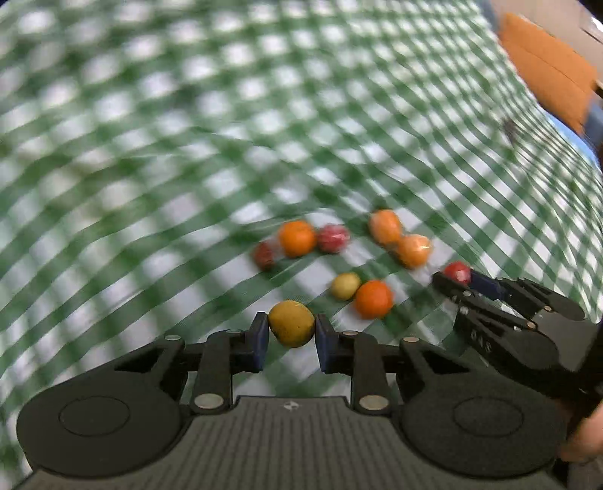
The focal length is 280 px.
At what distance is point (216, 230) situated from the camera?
30.5 centimetres

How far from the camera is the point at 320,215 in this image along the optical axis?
32.1 cm

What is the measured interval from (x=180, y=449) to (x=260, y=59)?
439 millimetres

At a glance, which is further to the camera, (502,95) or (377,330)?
(502,95)

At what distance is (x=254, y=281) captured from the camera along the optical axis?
279mm

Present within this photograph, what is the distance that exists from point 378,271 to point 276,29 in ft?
1.25

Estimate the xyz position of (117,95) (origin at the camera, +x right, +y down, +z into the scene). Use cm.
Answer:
(-21.8, -19.4, 25.8)

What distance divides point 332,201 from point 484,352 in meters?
0.24

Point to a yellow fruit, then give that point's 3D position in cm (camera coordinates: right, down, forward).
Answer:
[291,323], at (-0.1, 3.6, 13.5)

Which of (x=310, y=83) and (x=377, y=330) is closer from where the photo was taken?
(x=377, y=330)

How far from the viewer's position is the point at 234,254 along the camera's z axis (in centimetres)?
29.4

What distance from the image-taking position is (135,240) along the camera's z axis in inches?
11.18

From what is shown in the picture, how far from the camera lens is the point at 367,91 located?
1.359 ft

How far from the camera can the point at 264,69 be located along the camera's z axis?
0.35 metres

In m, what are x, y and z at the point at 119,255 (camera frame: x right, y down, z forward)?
(-0.197, 0.005, 0.275)

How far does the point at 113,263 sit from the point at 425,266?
35.1 centimetres

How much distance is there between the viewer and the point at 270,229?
12.16 inches
